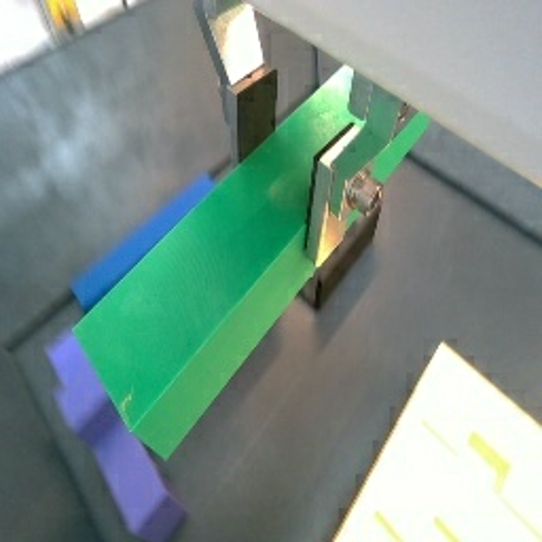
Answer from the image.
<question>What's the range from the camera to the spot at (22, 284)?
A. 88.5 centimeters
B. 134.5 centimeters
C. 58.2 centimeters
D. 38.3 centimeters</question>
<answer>D. 38.3 centimeters</answer>
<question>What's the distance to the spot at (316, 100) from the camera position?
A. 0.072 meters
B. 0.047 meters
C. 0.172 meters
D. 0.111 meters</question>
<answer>C. 0.172 meters</answer>
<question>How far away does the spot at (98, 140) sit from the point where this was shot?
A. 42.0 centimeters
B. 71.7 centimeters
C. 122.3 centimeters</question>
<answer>A. 42.0 centimeters</answer>
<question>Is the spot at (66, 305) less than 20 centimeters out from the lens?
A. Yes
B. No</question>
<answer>B. No</answer>
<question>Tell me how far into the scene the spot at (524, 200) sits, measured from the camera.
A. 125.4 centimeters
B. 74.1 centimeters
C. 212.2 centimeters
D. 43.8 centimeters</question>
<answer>D. 43.8 centimeters</answer>
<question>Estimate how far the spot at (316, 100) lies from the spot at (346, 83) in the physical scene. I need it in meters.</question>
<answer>0.020 meters</answer>
